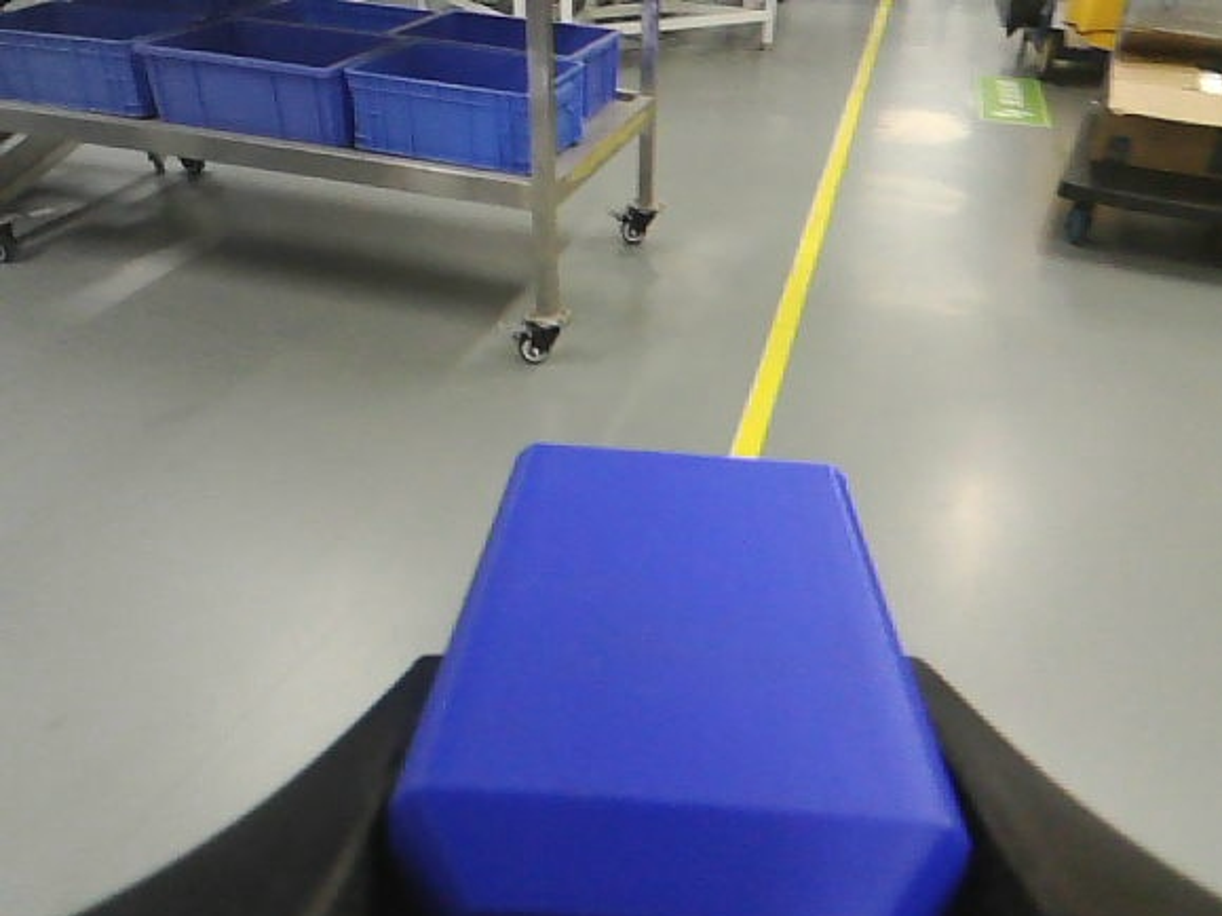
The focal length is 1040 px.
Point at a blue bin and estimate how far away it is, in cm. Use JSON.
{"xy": [670, 611], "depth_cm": 11.2}
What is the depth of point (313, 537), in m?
1.732
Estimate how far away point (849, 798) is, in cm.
8.5
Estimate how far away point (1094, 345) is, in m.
2.465
